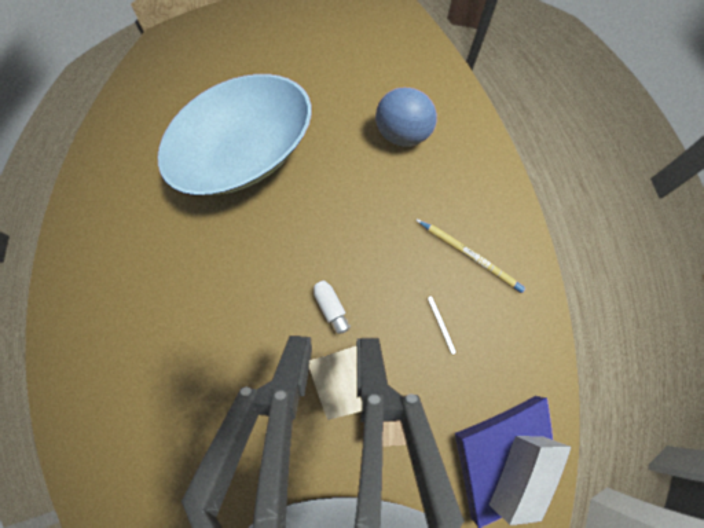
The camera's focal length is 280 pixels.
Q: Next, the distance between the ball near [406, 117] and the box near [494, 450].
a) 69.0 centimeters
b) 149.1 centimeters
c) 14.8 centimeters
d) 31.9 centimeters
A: d
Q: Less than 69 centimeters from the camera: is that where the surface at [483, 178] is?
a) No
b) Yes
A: b
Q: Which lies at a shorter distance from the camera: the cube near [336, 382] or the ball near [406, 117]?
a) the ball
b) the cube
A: b
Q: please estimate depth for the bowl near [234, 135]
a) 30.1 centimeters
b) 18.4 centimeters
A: a
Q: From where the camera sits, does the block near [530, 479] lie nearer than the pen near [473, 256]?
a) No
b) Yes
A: b
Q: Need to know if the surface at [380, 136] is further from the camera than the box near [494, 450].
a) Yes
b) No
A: a
